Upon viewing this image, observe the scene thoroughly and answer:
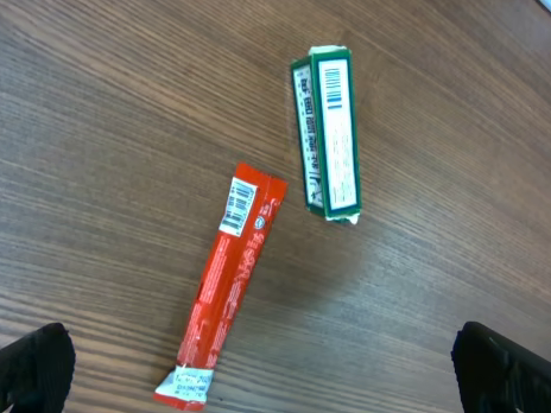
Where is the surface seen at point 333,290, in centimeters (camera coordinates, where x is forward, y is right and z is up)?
(27.7, 4.1, -6.0)

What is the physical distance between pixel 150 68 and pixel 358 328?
22.7 centimetres

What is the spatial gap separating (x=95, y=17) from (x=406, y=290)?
276 millimetres

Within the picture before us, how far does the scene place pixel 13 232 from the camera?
19.4 centimetres

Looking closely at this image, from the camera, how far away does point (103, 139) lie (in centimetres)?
20.4

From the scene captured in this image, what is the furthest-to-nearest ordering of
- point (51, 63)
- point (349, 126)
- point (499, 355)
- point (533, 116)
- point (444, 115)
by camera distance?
point (533, 116), point (444, 115), point (349, 126), point (51, 63), point (499, 355)

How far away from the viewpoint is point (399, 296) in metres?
0.302

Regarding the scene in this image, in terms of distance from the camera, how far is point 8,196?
0.625 feet

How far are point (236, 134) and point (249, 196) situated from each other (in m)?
0.038

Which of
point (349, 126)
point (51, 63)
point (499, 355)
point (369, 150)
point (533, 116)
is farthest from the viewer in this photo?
point (533, 116)

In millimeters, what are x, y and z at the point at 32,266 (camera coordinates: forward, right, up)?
(200, -129, -32)

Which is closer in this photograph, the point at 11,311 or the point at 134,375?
the point at 11,311

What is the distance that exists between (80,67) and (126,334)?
0.493ft

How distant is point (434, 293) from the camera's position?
316 mm

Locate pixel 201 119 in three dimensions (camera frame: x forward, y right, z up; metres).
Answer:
(0.222, -0.043, 0.050)

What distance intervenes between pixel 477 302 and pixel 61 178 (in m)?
0.336

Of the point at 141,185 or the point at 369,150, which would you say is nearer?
the point at 141,185

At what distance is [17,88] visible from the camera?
7.28 inches

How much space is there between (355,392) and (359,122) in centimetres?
20.5

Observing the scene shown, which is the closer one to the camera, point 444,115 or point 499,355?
point 499,355

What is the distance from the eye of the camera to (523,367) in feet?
0.237

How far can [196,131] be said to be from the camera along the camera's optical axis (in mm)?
222

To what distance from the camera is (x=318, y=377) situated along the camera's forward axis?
284mm
